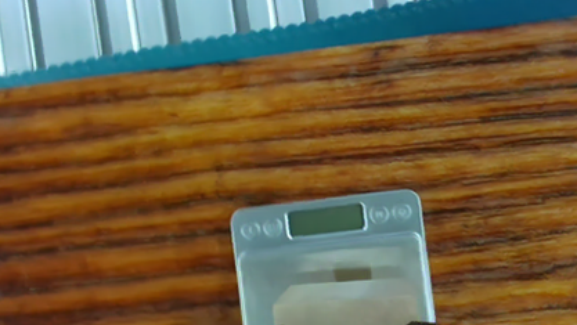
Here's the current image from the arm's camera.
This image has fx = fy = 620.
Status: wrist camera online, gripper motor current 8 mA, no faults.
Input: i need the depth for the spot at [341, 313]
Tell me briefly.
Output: Around 13.4 in.
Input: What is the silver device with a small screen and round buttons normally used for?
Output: It is normally used for weighing small items.
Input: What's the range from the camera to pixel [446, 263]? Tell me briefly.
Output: Estimated at 13.6 in.
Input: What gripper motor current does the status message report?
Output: The reported gripper motor current is 8 mA.
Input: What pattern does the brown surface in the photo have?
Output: Streaky wood grain
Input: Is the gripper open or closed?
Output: Can't tell from this view
